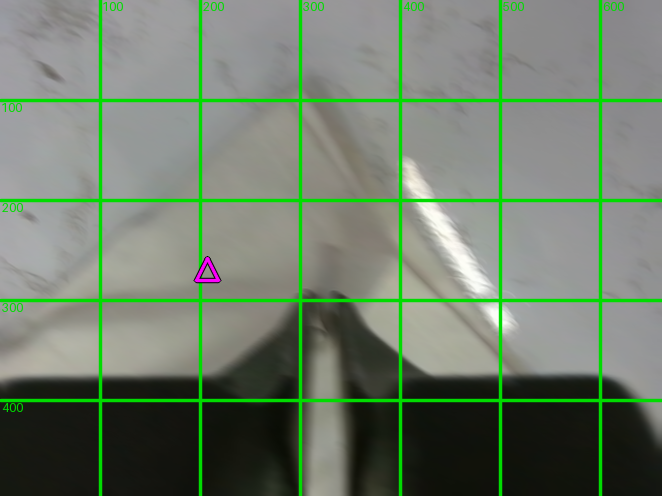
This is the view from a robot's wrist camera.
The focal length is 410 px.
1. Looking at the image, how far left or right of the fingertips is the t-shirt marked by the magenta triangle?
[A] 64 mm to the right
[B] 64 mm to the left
[B]
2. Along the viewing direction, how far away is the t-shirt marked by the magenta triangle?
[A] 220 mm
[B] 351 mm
[A]
